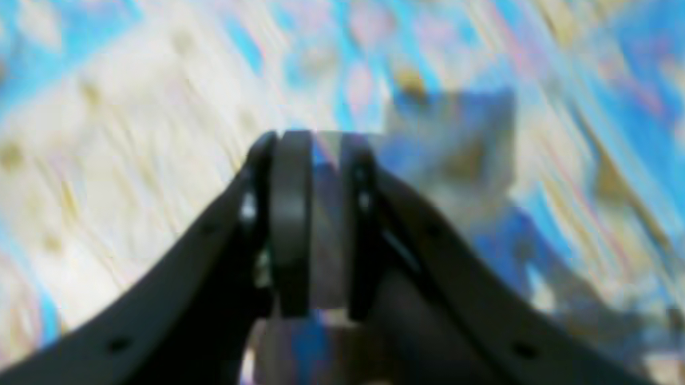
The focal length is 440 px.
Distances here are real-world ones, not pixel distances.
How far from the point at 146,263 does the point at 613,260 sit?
152 millimetres

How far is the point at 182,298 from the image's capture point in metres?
0.065

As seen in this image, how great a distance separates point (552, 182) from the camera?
14.7 cm

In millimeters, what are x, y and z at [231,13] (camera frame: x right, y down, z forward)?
(-36, -58, 139)

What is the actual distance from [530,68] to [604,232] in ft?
0.193

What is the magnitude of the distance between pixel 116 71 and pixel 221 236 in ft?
0.292

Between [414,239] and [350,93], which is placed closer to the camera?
[414,239]

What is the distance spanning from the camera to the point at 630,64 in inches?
5.83

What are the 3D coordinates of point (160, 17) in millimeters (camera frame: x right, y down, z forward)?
(-59, -56, 137)

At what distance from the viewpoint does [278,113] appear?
5.53 inches

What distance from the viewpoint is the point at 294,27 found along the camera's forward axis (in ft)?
0.461

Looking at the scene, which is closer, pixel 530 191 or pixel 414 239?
pixel 414 239

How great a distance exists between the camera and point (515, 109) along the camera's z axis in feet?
0.478

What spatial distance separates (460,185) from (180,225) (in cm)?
9.1

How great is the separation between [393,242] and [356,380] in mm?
78

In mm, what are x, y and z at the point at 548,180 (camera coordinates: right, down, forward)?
(67, -4, 147)

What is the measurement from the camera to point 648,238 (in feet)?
0.489

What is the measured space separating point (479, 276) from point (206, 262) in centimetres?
4.6

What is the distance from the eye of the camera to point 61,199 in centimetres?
13.6

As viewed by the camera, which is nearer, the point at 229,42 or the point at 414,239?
the point at 414,239

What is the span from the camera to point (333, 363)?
0.143 m
